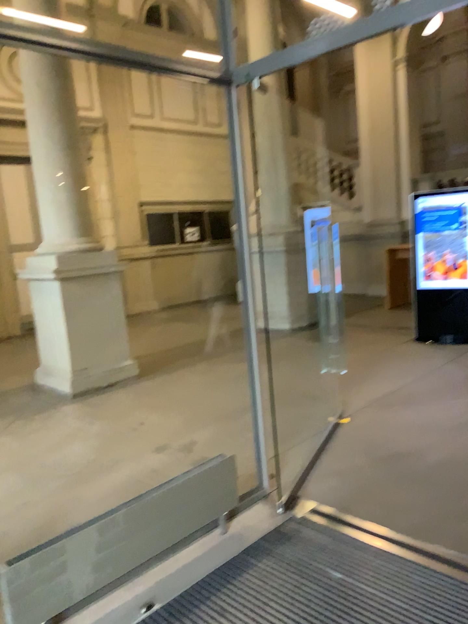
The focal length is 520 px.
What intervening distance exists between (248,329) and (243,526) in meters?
1.04

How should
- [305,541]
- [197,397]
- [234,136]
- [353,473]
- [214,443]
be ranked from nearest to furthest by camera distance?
1. [305,541]
2. [234,136]
3. [353,473]
4. [214,443]
5. [197,397]

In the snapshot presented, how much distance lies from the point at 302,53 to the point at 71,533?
231 cm

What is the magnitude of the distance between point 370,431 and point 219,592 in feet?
6.31

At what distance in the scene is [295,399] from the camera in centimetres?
462

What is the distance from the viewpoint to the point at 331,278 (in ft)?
12.9

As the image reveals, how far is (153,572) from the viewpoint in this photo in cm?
238

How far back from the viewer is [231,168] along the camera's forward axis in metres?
2.79

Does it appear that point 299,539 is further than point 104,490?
No

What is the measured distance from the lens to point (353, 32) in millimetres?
2209

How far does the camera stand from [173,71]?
2.45m

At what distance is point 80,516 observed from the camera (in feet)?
9.77

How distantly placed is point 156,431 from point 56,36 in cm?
295

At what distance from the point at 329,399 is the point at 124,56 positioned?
10.6ft

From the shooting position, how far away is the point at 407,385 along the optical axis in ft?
15.4

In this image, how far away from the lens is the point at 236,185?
2795 millimetres

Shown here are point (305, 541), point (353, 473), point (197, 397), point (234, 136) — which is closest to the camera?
point (305, 541)

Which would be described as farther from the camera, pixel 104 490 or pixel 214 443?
pixel 214 443

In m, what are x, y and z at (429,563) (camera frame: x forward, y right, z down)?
(2.30, 0.86, 1.12)

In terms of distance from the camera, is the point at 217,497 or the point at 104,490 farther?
the point at 104,490

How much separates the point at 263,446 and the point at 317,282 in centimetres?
136

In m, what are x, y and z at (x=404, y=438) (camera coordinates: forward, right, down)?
(3.61, 1.18, 0.89)

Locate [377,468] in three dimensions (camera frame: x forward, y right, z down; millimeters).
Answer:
(3217, 886, 979)
